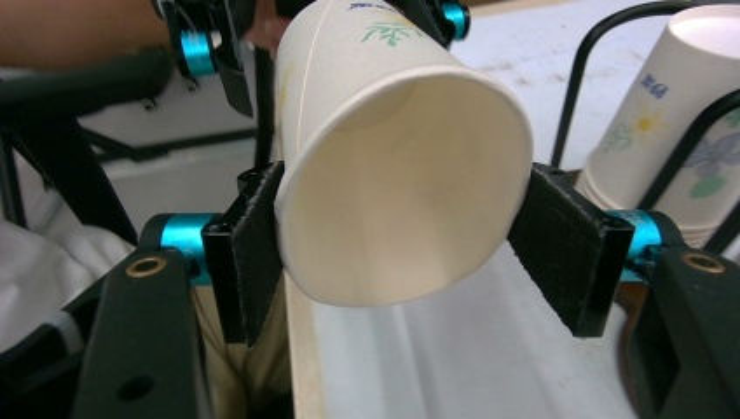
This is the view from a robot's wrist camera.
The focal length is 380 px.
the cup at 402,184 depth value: 13.3 centimetres
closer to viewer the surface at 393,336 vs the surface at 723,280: The surface at 723,280
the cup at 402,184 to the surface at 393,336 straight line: 11.8 centimetres
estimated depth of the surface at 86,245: 35.7 centimetres
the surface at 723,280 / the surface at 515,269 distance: 18.4 centimetres
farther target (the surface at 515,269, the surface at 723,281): The surface at 515,269
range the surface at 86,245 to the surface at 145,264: 36.9 centimetres
